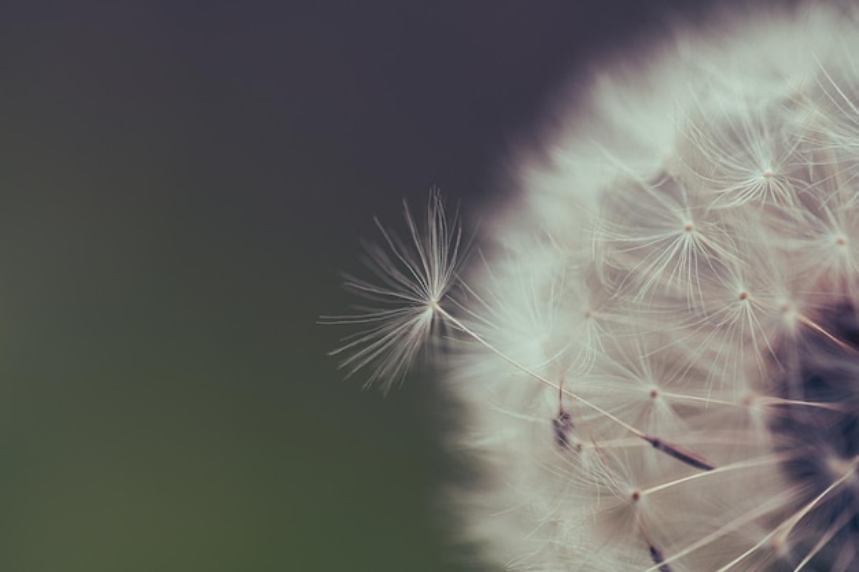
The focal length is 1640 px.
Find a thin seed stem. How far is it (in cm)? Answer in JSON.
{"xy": [627, 427], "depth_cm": 5.9}
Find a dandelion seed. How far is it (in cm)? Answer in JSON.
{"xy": [402, 295], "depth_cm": 6.5}
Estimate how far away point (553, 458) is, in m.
0.06
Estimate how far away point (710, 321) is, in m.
0.06
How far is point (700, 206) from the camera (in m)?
0.06
